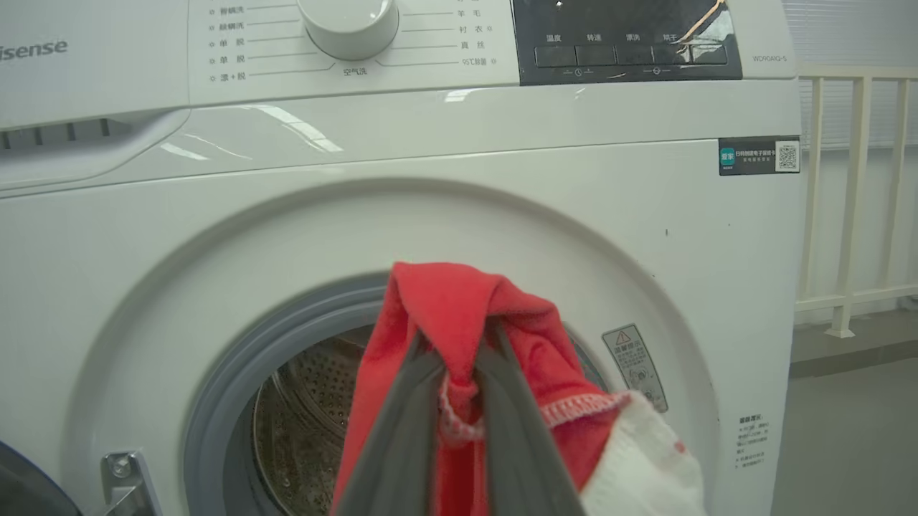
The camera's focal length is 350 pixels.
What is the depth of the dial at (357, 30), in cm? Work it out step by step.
Actual span ≈ 4.9 cm
Opposite edges: (307, 30), (396, 30)
Span in the image = 396 - 307 = 89 px
Depth = focal length × actual span / span in the image = 350 × 4.9 / 89 = 19.3 cm
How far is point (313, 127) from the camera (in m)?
0.197
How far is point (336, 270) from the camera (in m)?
0.219
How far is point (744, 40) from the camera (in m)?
0.227
